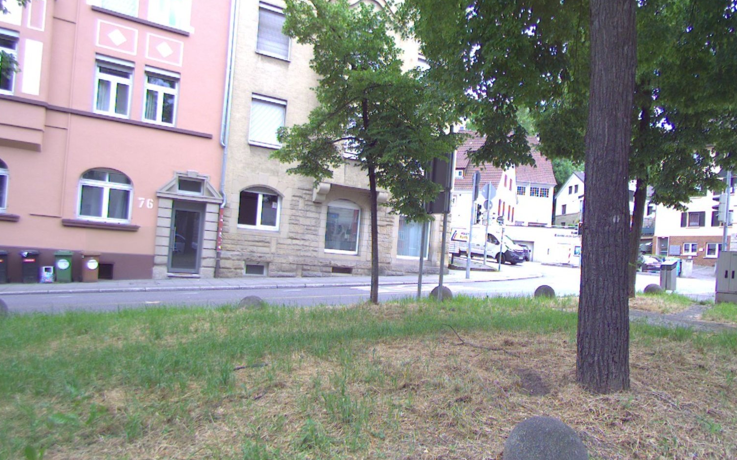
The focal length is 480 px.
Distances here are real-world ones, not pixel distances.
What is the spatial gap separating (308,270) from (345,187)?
3526 millimetres

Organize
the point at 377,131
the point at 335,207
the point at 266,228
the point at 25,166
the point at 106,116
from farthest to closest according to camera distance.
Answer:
1. the point at 335,207
2. the point at 266,228
3. the point at 106,116
4. the point at 25,166
5. the point at 377,131

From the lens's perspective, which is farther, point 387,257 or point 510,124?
point 387,257

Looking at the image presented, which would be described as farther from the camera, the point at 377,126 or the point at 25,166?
the point at 25,166

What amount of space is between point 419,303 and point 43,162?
1344cm

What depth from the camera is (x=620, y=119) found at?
4.01 metres

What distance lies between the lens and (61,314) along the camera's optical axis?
5365mm

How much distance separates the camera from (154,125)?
16.3 meters

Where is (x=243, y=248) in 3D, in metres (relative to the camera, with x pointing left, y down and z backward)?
(4.47, 0.64, -17.49)

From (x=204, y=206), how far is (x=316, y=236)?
423 cm

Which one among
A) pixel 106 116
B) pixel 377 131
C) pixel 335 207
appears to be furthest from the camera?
pixel 335 207

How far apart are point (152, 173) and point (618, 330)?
14785 mm

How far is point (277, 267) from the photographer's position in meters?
18.0

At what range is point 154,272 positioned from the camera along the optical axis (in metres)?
15.6

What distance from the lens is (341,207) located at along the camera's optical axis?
65.9 feet

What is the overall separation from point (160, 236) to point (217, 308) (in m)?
11.7

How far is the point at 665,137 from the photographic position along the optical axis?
10.1 metres

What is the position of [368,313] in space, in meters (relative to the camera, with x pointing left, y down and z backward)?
(0.00, 0.97, -5.76)

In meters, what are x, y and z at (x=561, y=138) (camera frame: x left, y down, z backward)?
(-2.55, -1.15, -6.27)

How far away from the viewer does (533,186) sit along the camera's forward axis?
63691 mm

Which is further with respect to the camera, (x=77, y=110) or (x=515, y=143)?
(x=77, y=110)

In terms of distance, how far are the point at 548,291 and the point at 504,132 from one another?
567cm

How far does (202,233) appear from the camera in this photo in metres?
16.9
